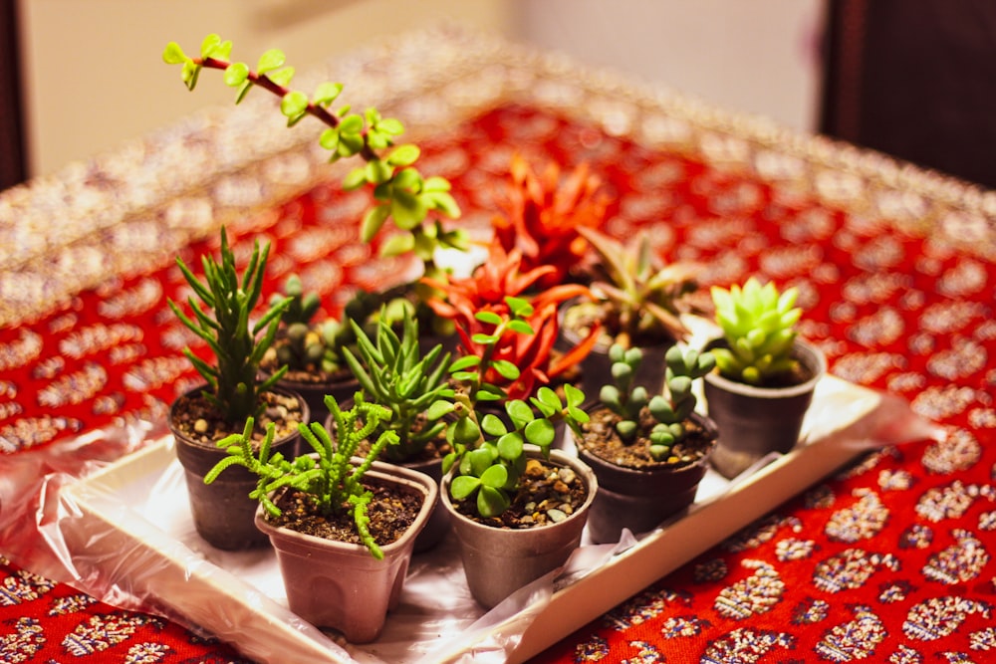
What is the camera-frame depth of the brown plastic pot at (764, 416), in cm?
91.4
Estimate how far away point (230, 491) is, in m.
0.860
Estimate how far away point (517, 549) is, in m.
0.831
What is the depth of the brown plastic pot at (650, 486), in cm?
86.6
